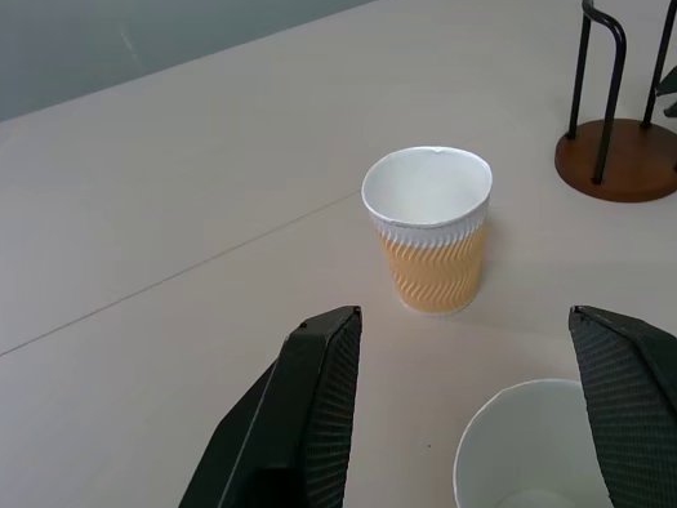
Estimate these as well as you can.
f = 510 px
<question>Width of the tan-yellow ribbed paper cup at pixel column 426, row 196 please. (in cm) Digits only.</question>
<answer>6</answer>
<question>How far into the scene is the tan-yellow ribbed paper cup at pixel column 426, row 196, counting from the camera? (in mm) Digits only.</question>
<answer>317</answer>
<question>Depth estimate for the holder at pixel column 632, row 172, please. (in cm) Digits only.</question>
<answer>39</answer>
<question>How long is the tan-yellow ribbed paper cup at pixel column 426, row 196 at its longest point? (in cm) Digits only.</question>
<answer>10</answer>
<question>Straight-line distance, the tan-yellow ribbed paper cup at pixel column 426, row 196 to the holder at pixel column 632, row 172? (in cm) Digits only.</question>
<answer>18</answer>
